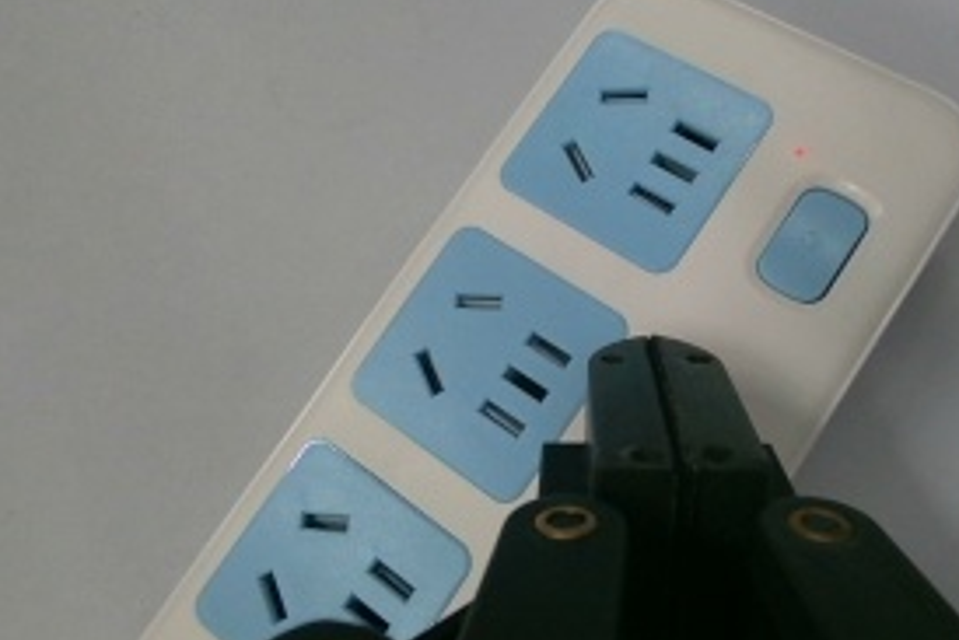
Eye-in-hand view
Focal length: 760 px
Question: Would a gripper starting at the right edge of the image have less or more risk of hitting the blue switch at (810, 239) than one at the left edge?
Answer: more

Question: If the arm picks up the blue switch at (810, 239) and sets it down on the strip at (635, 306), is its sideways motion in the image rightward?
Answer: no

